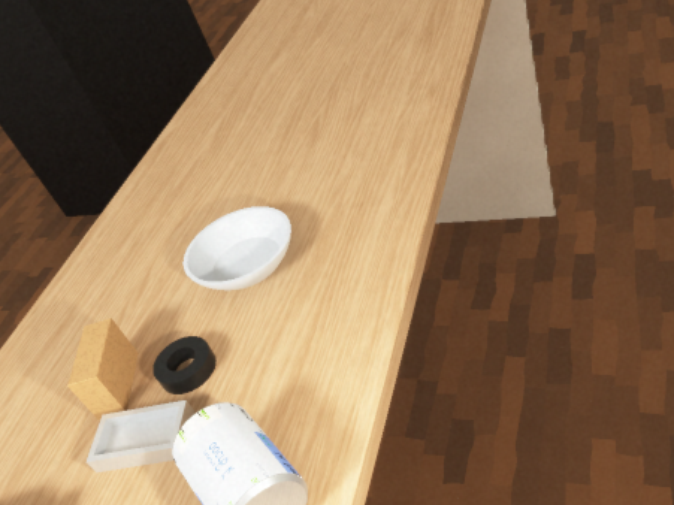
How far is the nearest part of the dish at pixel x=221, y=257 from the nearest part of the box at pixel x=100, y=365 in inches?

~3.8 inches

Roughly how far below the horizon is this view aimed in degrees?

~38 degrees

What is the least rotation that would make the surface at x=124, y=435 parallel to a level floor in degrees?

~0 degrees

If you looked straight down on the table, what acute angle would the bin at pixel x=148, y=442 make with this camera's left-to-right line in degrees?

~3 degrees

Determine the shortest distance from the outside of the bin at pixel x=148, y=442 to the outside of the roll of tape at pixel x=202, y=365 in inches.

~1.0 inches

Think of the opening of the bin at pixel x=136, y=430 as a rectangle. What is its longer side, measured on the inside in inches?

~3.2 inches

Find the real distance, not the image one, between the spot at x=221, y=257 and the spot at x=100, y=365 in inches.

~8.7 inches

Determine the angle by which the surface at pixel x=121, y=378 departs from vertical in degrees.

~0 degrees

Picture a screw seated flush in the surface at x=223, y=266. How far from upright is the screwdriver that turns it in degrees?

~1 degree

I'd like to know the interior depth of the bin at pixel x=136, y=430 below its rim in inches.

~0.5 inches

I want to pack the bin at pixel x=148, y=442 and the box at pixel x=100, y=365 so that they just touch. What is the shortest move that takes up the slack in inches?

~0.5 inches

